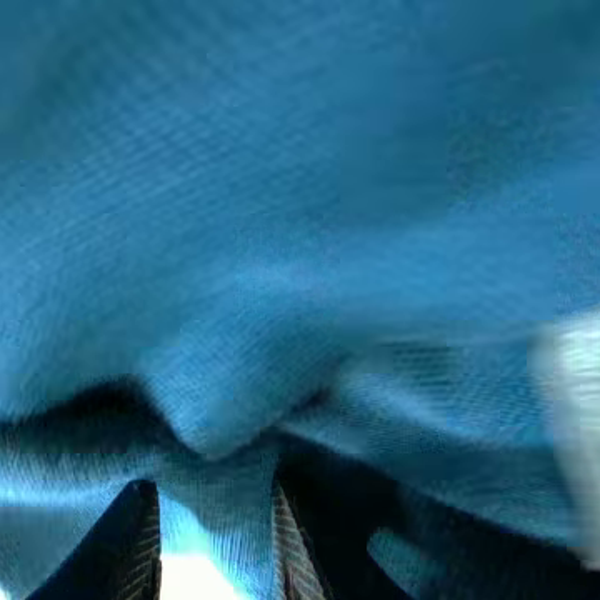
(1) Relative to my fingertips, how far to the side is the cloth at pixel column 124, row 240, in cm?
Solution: 1.4 left
